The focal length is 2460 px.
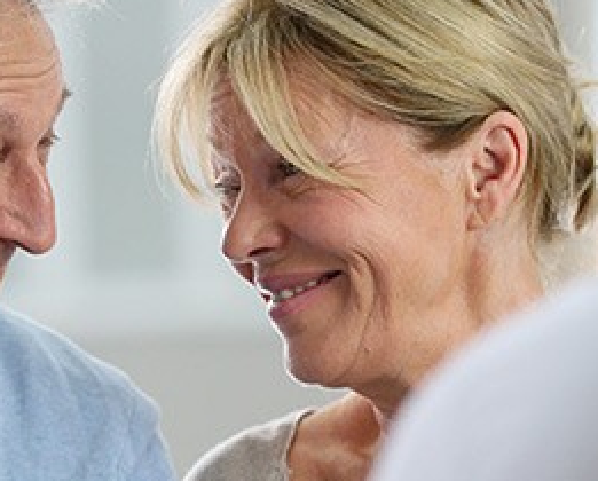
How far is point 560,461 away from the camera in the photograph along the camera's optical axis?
1113mm

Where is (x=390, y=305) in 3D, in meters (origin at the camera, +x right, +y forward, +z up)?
(0.09, 2.30, -0.06)

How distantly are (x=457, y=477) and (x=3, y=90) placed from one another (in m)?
1.16

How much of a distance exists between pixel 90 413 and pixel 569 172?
0.51 meters

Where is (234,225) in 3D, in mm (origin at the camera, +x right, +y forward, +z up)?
(-60, 2319, 14)

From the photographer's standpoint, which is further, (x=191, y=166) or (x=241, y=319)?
(x=241, y=319)

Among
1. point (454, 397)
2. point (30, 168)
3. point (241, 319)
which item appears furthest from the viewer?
point (241, 319)

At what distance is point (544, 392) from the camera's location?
44.2 inches

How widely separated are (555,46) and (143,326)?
5122 mm

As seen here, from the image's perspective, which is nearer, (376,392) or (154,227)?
(376,392)

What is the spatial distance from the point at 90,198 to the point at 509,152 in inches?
209

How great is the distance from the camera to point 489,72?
7.54 feet

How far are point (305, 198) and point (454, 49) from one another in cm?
19

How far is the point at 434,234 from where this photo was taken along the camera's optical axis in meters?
2.32

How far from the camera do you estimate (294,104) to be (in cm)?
228

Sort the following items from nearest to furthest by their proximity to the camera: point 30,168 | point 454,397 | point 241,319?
point 454,397, point 30,168, point 241,319

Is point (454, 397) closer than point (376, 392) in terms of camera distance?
Yes

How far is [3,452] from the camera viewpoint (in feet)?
7.42

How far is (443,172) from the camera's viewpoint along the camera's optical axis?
2316 millimetres

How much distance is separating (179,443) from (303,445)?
5030 mm

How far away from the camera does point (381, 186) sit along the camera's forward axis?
2.30m

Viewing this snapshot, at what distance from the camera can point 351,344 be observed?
2283 millimetres

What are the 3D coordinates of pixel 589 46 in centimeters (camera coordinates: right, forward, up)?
(89, 761, 59)
